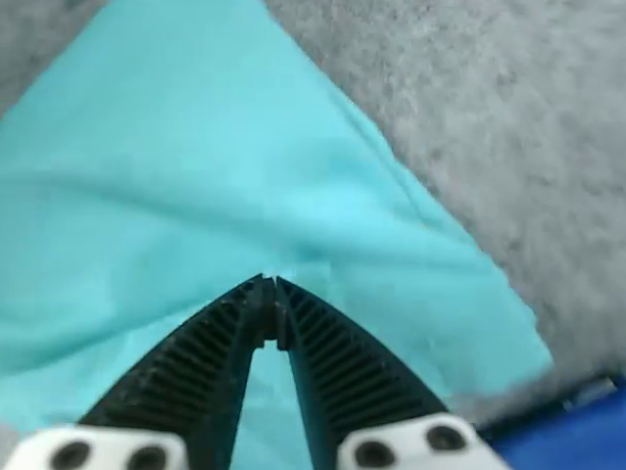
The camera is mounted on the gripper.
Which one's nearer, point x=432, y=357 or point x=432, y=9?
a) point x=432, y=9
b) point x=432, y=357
a) point x=432, y=9
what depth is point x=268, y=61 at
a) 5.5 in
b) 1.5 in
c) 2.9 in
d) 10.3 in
a) 5.5 in
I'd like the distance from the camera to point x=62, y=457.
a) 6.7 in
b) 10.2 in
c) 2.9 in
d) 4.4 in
c) 2.9 in
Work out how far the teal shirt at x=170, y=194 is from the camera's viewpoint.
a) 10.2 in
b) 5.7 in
b) 5.7 in
